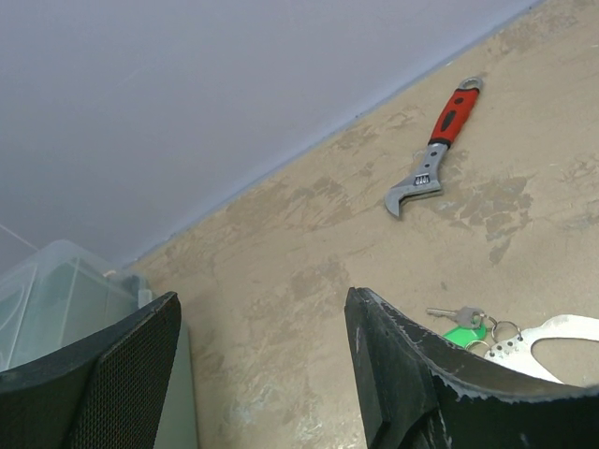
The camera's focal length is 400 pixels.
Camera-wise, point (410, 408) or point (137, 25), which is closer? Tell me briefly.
Point (410, 408), I think.
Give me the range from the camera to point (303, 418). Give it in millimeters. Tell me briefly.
Somewhere near 398 millimeters.
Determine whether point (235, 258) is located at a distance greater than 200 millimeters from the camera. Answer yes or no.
yes
